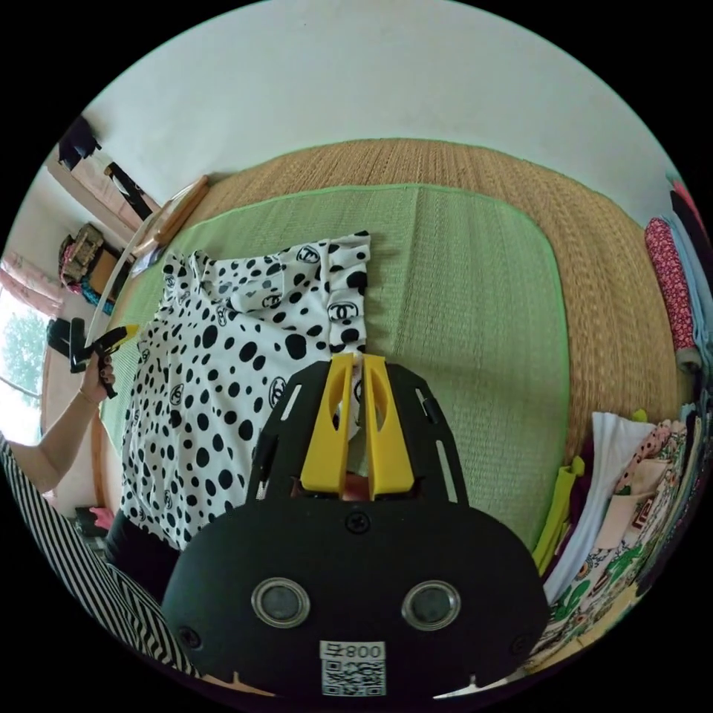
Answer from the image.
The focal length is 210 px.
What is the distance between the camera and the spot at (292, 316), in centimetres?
25.3 centimetres.
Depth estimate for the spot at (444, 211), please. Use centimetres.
25.4 centimetres.
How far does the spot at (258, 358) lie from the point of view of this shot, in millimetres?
248 millimetres.
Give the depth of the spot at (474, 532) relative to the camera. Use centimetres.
4.0 centimetres.
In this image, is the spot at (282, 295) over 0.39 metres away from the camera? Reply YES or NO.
NO.
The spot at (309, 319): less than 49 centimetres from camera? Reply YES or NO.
YES.
